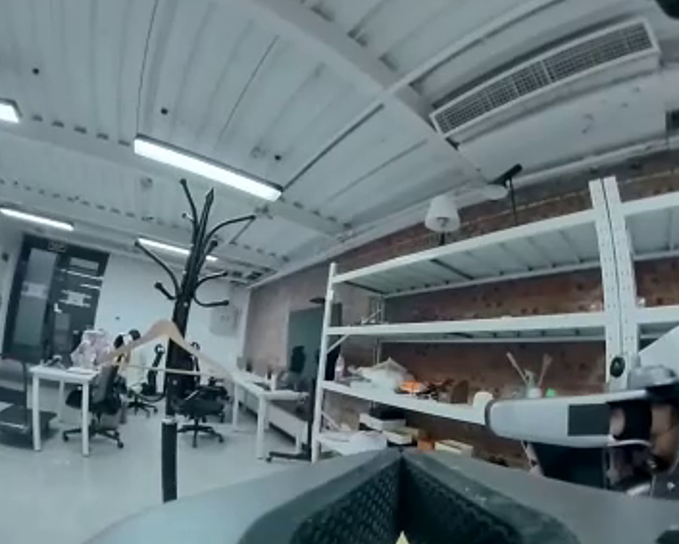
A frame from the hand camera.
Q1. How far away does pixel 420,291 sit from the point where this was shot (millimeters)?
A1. 2390mm

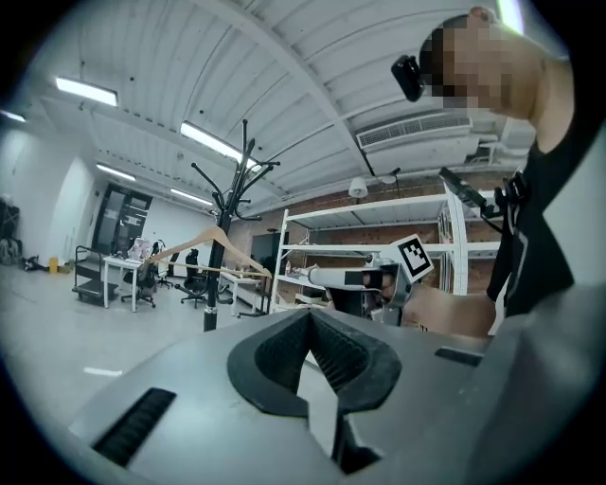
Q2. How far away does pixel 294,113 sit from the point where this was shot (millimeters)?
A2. 1335mm

